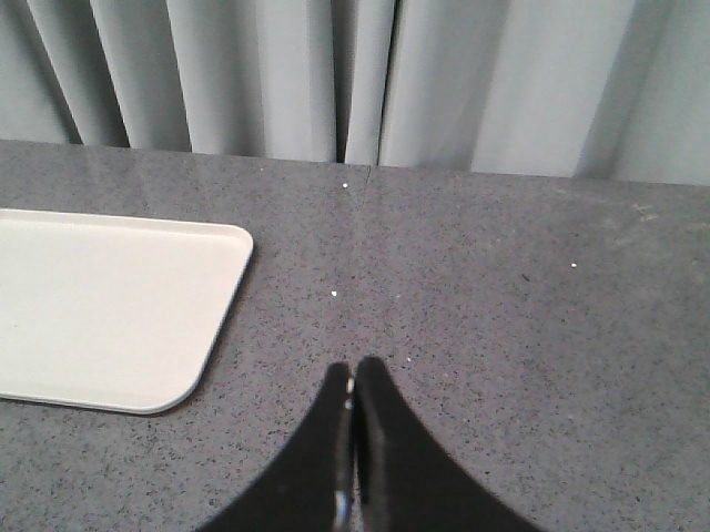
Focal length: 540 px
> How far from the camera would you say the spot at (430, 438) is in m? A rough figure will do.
0.08
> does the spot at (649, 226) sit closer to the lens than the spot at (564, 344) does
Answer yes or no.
no
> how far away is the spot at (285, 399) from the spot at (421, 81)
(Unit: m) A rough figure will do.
0.38
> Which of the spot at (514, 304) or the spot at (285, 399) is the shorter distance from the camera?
spot at (285, 399)
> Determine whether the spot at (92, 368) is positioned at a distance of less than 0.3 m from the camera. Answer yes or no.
no
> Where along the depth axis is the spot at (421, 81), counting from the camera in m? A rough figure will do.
0.61
